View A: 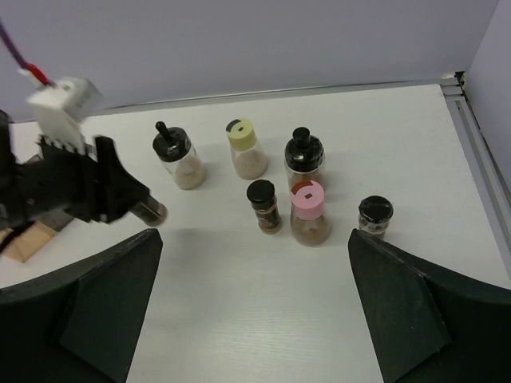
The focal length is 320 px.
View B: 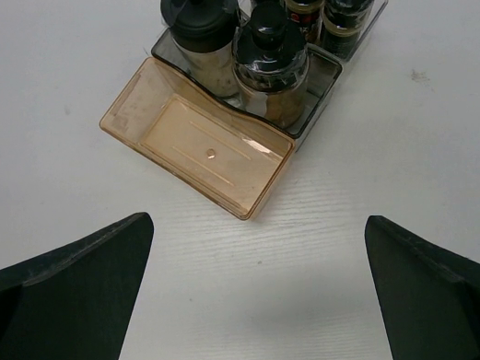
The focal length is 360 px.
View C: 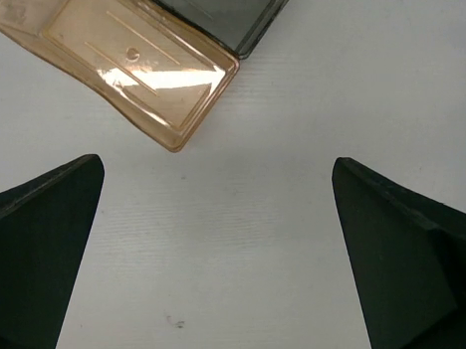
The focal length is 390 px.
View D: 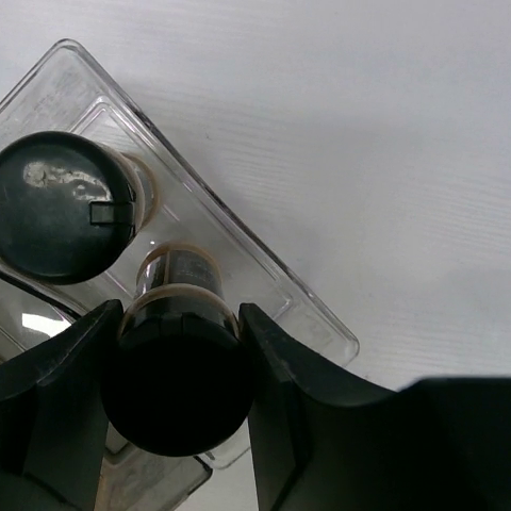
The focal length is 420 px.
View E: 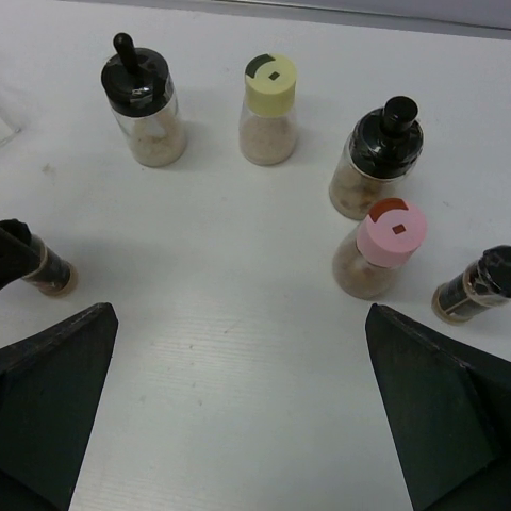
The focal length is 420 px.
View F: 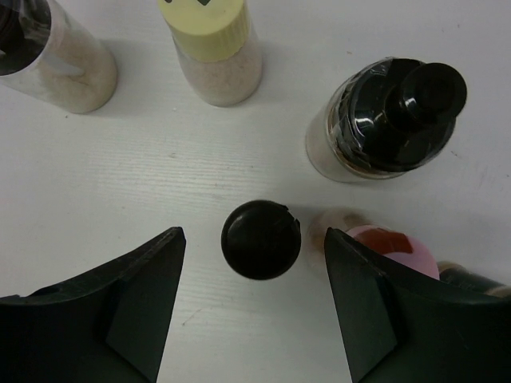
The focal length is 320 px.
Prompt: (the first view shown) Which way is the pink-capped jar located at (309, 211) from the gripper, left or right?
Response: Right

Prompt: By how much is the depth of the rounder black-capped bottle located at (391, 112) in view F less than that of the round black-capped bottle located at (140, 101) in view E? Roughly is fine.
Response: 0.23m

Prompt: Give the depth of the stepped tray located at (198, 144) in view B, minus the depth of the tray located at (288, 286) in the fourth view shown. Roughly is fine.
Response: 0.15m

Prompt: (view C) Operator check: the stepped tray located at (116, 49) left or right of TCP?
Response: Left

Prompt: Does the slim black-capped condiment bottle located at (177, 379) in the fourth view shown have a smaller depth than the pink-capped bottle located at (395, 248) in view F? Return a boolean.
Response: True

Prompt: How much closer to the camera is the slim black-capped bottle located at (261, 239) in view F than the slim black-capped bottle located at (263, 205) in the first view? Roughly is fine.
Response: 0.29m

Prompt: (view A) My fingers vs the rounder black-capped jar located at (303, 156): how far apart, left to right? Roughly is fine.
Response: Right 0.07m

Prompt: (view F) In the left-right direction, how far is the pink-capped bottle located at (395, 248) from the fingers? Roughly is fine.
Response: Right 0.07m

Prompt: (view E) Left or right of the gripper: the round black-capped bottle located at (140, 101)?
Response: Left

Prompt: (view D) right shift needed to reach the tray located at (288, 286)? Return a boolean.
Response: True

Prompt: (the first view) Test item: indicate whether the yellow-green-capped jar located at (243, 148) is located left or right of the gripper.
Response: Left

